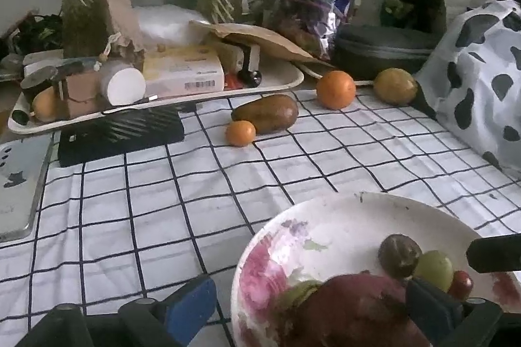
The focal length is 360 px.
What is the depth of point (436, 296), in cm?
11.9
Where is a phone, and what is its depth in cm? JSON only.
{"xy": [3, 215], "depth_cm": 24.0}
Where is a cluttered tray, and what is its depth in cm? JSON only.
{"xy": [280, 75], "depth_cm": 52.3}
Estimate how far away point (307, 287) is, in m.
0.212
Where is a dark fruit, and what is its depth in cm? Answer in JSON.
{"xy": [399, 250], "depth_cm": 25.4}
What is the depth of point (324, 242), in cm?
27.3
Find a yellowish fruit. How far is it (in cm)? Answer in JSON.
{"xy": [396, 86], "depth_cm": 48.7}
